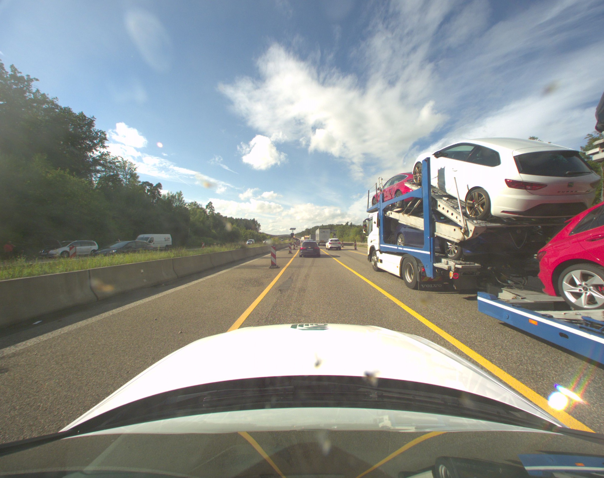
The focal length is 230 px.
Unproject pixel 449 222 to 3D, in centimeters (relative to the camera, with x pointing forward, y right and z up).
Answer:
(567, 360, 37)

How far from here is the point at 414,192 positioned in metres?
6.33

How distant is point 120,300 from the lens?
5.96 m

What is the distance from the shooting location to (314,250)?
62.4ft

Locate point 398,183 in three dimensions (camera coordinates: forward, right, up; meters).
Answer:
(8.49, 3.48, 2.02)

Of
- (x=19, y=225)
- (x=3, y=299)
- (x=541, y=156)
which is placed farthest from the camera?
(x=19, y=225)

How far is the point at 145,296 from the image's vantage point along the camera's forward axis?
20.4 feet

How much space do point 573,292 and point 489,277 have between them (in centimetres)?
255

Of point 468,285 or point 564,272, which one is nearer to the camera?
point 564,272

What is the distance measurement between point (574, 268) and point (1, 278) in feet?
32.2

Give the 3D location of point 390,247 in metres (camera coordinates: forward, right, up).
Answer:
(8.34, 3.11, -0.35)

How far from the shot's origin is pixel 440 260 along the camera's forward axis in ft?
18.7

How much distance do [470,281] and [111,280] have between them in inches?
380

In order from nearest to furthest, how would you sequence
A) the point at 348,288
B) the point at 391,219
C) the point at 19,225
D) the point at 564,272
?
the point at 564,272
the point at 348,288
the point at 391,219
the point at 19,225

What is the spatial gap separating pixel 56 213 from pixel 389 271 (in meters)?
31.2

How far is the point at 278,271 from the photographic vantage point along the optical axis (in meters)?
11.0

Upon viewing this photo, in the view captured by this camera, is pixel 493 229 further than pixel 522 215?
Yes

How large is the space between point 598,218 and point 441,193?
2.93 meters

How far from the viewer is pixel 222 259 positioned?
14517 mm

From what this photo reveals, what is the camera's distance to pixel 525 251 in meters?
4.42

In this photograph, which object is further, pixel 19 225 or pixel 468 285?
pixel 19 225

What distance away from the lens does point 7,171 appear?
64.7 ft

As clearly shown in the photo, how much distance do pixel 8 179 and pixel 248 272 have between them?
25003 millimetres
